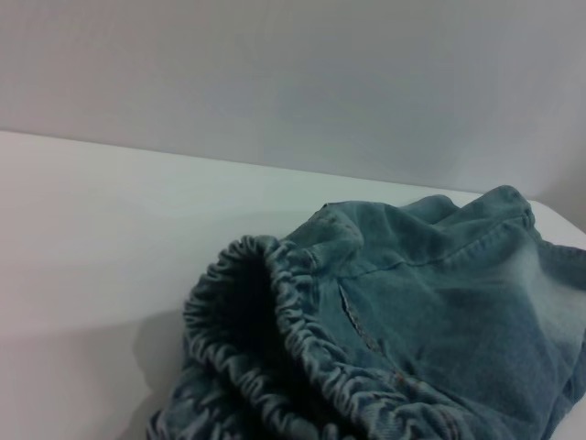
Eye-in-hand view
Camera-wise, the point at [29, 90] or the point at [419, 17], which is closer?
the point at [29, 90]

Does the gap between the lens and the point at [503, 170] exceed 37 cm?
yep

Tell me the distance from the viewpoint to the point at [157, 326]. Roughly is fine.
27 cm

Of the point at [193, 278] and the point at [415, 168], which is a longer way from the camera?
the point at [415, 168]

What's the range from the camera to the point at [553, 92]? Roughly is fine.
64 cm

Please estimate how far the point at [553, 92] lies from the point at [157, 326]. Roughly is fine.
56 cm

